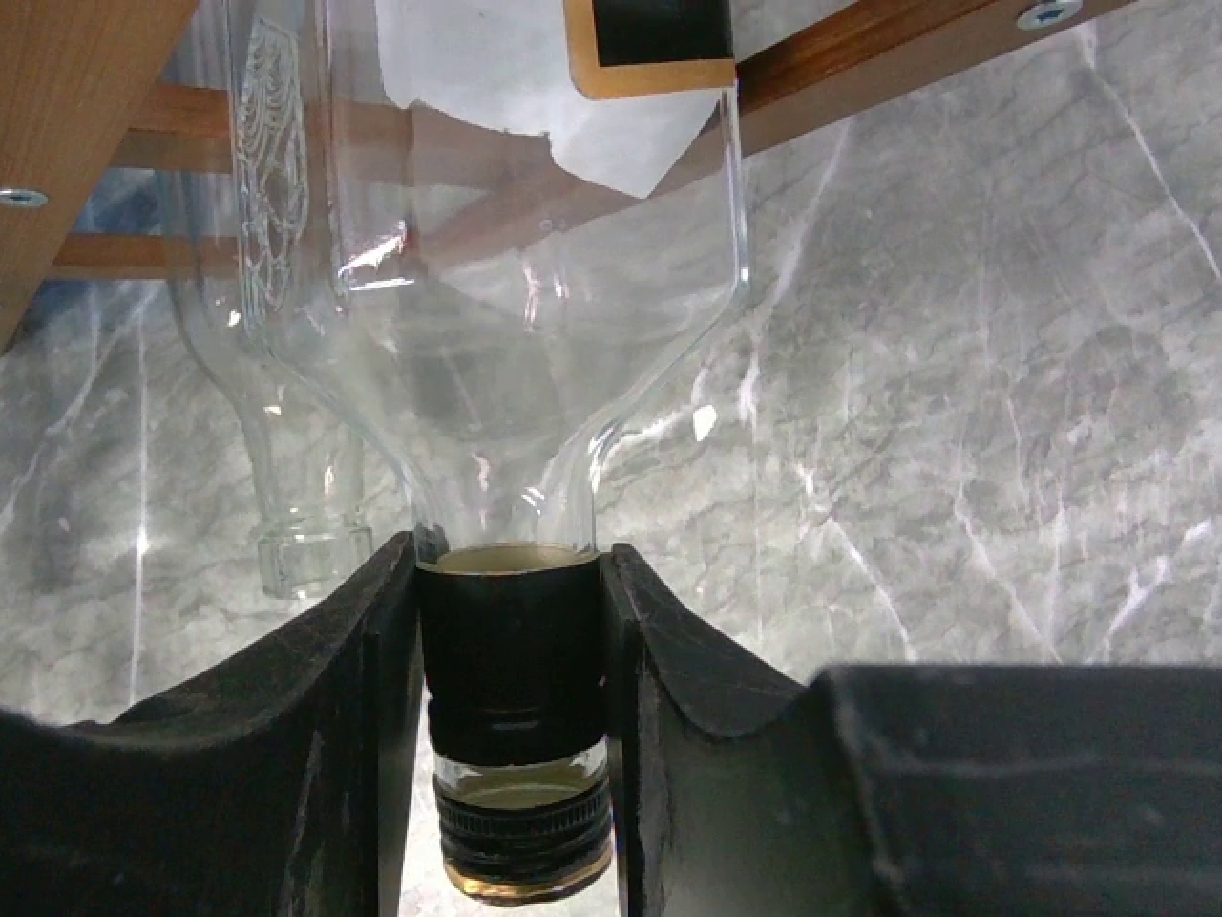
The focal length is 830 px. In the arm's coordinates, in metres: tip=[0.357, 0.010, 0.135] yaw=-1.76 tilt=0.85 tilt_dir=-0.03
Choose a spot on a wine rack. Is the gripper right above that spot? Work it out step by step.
Wine rack: at (42, 115)
Spot straight below the gripper: (519, 558)
Offset right in the picture ≈ -0.052 m
Offset up in the picture ≈ 0.065 m
Picture right, in the arm's axes = (cos(yaw), sin(yaw)) = (cos(-1.76), sin(-1.76)) = (-0.188, -0.982)
Picture up, in the arm's axes = (-sin(yaw), cos(yaw)) = (0.982, -0.188)
Move = offset right × picture right + offset up × picture up = -0.052 × (-0.188, -0.982) + 0.065 × (0.982, -0.188) = (0.074, 0.039) m
New position = tip + move = (0.357, 0.010) + (0.074, 0.039) = (0.431, 0.049) m
Length of the move = √(0.074² + 0.039²) = 0.084 m
Lined up (within 0.02 m)? 0.084 ≥ 0.02, so no
